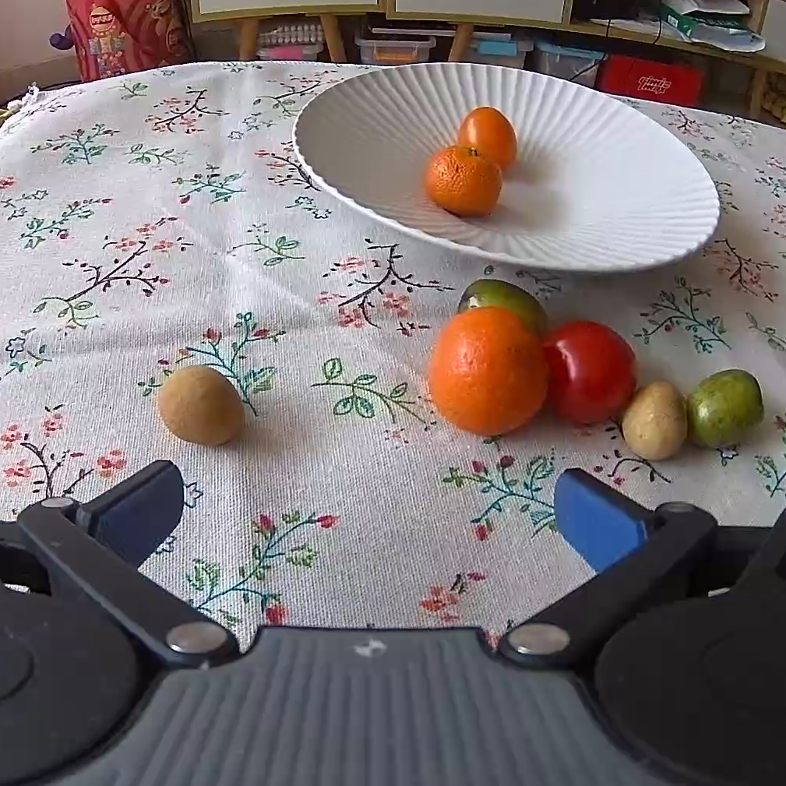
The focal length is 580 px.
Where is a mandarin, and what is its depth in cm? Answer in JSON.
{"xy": [488, 367], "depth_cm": 17.5}
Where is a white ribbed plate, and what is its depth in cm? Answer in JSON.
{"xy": [601, 191], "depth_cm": 28.7}
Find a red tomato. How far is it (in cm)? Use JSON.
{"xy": [592, 367], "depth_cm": 18.4}
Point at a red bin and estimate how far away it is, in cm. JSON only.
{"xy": [125, 8], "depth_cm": 96.9}
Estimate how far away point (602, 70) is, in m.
1.188
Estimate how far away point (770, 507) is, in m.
0.167
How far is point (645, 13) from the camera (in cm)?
109.2
